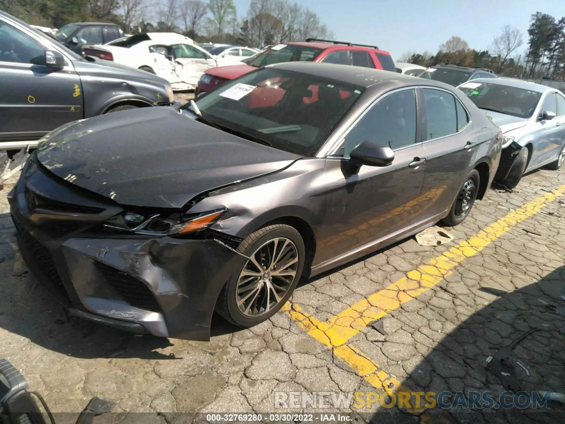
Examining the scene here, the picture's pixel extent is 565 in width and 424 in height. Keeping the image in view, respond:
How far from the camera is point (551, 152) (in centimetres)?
803

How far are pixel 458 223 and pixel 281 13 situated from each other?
71.6 m

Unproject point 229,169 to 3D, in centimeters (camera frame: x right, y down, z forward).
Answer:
(-33, -27, 262)

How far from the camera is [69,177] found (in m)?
2.47

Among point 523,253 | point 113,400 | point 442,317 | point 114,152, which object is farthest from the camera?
point 523,253

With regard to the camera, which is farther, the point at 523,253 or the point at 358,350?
the point at 523,253

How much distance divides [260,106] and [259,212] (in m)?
1.34

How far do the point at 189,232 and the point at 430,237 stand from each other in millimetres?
3387

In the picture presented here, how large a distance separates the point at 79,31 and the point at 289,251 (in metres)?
15.1

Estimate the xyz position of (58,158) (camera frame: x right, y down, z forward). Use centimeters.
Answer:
(-144, -34, 269)

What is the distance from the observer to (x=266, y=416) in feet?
7.55

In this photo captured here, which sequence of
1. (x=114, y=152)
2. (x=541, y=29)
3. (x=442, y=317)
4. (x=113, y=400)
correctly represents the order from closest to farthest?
(x=113, y=400), (x=114, y=152), (x=442, y=317), (x=541, y=29)

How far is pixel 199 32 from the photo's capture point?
63.6 meters

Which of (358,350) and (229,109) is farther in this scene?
(229,109)

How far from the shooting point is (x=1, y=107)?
14.8 feet

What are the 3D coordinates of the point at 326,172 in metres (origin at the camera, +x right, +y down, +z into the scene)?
(0.31, -0.28, 3.00)

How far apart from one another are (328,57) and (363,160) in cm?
595

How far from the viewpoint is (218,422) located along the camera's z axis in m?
2.22

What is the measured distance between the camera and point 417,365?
112 inches

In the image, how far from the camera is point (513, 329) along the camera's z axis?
335 cm

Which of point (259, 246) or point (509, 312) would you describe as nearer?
point (259, 246)

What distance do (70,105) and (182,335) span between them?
12.3ft

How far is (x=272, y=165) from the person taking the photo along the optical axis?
2.78 m
